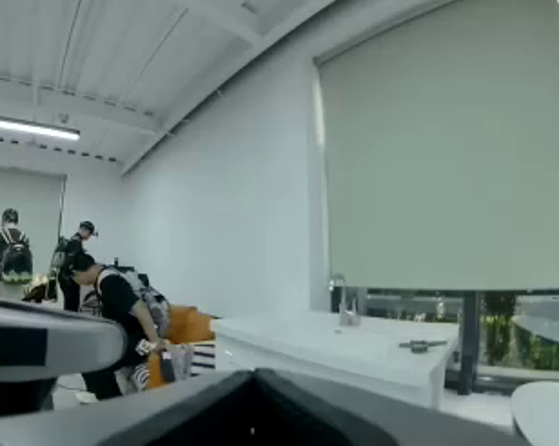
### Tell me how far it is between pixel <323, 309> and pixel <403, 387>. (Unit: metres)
That's roughly 0.924 m.

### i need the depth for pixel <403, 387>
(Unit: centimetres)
Depth: 65.5 cm.

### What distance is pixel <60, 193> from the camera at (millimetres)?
Depth: 3548 mm.

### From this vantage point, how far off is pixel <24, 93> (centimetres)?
About 196.9 cm from the camera.

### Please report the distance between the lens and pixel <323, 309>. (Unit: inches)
Somewhere near 61.9 in.

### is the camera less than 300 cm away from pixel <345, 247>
yes

